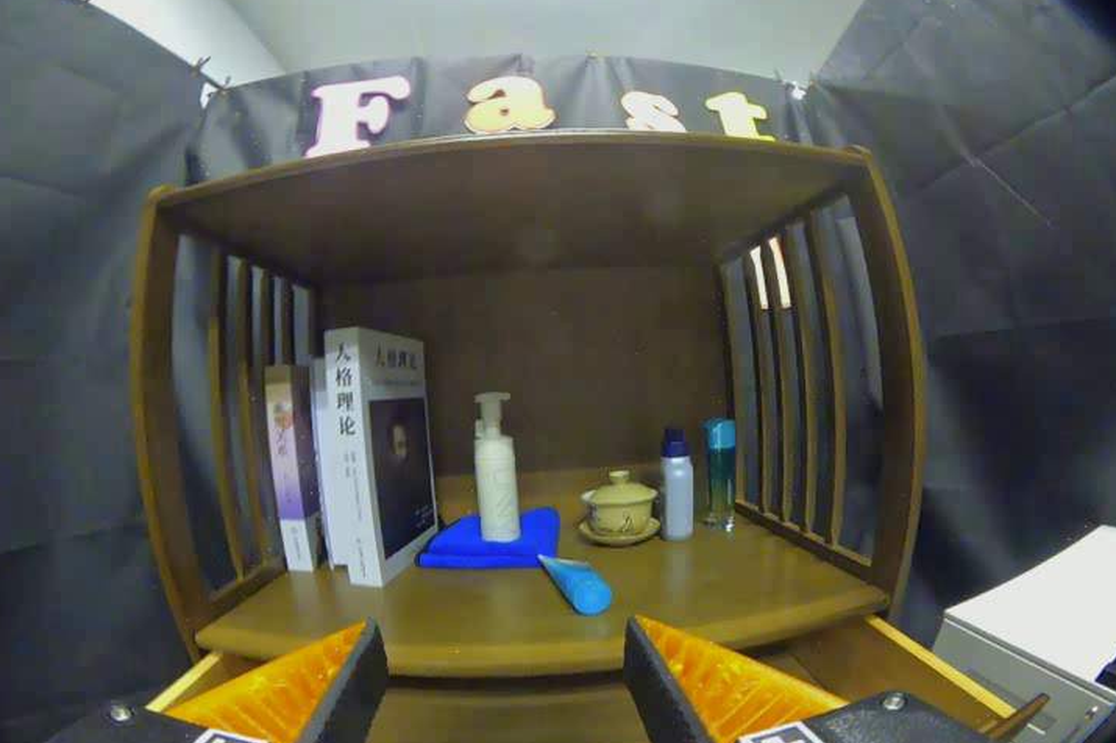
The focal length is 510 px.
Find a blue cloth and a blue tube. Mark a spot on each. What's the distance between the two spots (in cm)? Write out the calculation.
Blue cloth: pixel (461, 550), depth ≈ 49.2 cm
Blue tube: pixel (586, 592), depth ≈ 36.6 cm
Gap across the image ≈ 10.4 cm
Depth gap = 49.2 − 36.6 = 12.6 cm
Distance = √(gap across the image² + depth gap²) = √(10.4² + 12.6²) = 16.3 cm
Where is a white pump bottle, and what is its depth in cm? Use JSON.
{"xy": [489, 444], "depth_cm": 53.2}
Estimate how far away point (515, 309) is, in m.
0.633
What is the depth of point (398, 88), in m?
1.056
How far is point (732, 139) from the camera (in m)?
0.270
